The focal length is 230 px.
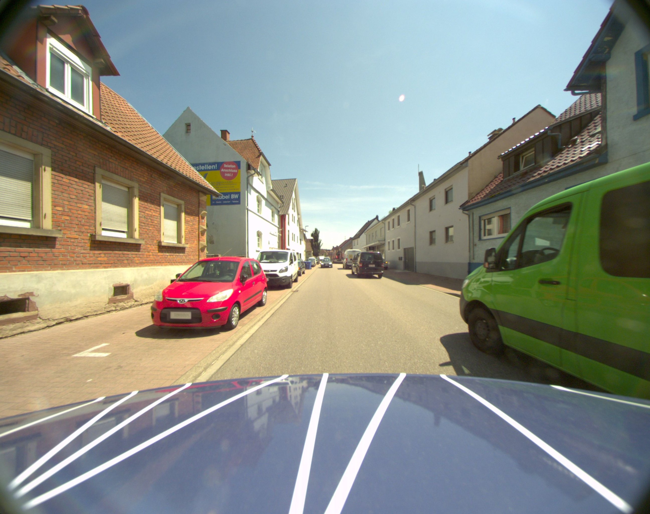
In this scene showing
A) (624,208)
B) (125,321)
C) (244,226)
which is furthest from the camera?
(244,226)

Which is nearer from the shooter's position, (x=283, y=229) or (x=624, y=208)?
(x=624, y=208)

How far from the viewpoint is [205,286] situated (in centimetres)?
501

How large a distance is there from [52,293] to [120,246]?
1.81 meters

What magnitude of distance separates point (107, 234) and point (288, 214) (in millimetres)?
23523

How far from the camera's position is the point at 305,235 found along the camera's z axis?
50.0 m

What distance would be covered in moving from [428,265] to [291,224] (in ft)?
67.6

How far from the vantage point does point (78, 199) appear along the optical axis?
532cm

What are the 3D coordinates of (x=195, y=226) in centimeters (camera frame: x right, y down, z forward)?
(-561, -143, 979)

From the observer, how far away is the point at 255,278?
6.91m

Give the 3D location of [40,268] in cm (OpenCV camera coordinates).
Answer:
(-578, 18, 462)

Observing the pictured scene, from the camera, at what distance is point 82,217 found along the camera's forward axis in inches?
212

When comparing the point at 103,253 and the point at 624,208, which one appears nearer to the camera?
the point at 624,208

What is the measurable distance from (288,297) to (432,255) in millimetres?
13080

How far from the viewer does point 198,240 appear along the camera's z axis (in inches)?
389

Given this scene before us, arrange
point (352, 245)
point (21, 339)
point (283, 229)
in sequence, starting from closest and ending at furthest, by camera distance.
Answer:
point (21, 339) → point (283, 229) → point (352, 245)

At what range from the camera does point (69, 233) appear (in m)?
5.11

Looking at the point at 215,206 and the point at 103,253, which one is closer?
the point at 103,253

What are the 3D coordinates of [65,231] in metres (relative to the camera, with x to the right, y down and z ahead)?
(-5.77, -0.63, 5.05)

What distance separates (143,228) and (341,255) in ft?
216

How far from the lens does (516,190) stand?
944cm

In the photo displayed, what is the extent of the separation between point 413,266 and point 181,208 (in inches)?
777

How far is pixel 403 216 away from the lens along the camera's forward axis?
24952 mm
